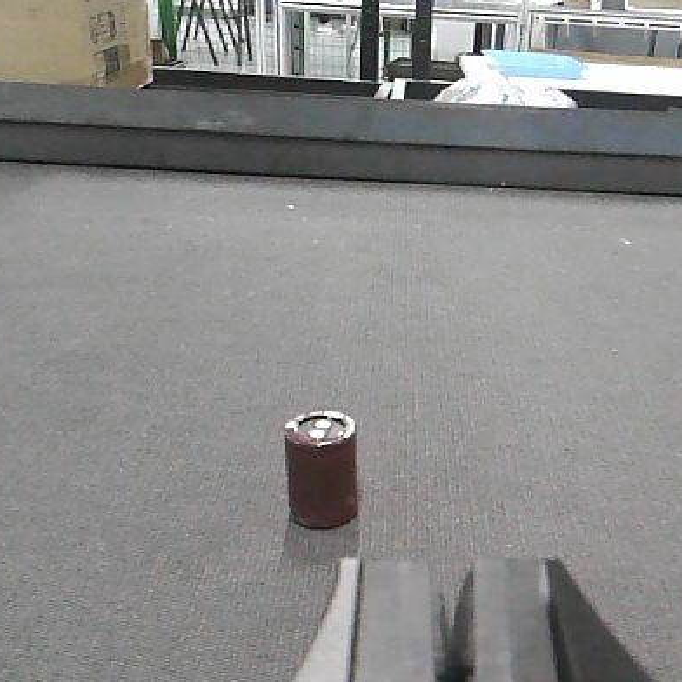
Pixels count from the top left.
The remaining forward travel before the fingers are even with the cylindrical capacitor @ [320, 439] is 0.229m.
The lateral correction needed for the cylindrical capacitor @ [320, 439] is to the left.
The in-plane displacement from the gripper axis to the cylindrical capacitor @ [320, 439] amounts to 0.051m left and 0.079m down.
